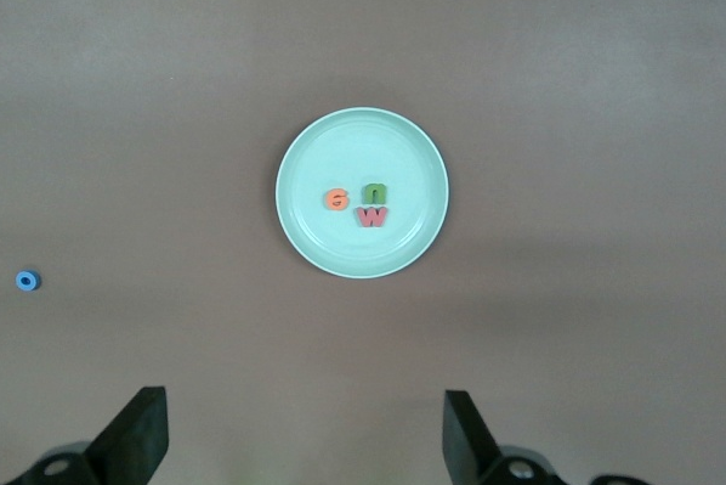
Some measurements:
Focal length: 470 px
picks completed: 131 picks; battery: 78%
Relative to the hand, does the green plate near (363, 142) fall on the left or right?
right

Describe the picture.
Looking down on a plain grey-brown surface, a gripper's two dark fingers frame the bottom edge, with a pale turquoise plate holding three small letters ahead and a little blue ring-like item off to the left.

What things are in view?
A mint-green plate, three colourful letter shapes, a small blue ring-shaped object and two dark gripper fingers are in view.

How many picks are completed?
131 picks have been completed.

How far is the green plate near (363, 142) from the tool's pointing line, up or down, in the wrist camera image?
up by 0.115 meters

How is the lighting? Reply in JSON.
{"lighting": "soft and fairly even", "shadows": "faint"}

